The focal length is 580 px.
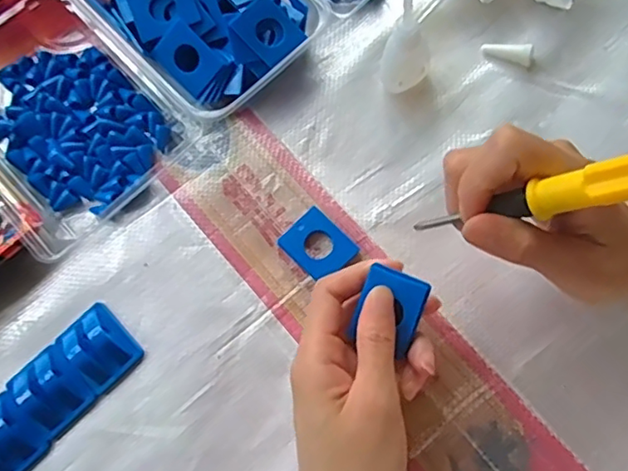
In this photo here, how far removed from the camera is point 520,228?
0.780 feet

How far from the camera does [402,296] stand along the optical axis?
0.305 m

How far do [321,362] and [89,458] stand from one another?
0.522ft

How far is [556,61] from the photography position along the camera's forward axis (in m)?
0.371

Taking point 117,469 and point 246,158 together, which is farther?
point 246,158

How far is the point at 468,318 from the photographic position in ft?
1.117

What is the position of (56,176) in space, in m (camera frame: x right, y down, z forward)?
(-0.159, -0.039, 0.400)

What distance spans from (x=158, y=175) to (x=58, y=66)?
0.109m

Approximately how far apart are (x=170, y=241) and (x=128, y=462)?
0.128 metres

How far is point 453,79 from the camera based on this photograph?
381mm

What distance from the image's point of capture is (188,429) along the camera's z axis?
35.3 cm

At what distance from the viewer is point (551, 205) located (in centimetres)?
22.3

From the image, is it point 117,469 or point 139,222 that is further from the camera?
point 139,222

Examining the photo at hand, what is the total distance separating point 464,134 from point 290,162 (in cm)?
11.5

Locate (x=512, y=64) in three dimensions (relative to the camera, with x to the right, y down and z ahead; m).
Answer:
(0.135, -0.116, 0.372)

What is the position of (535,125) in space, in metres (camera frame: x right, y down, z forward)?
(0.146, -0.072, 0.362)

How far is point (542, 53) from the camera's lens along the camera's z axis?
37.3cm

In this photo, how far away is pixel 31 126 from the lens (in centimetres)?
41.6

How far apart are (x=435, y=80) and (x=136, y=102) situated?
20.1 centimetres

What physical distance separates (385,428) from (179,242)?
0.595ft
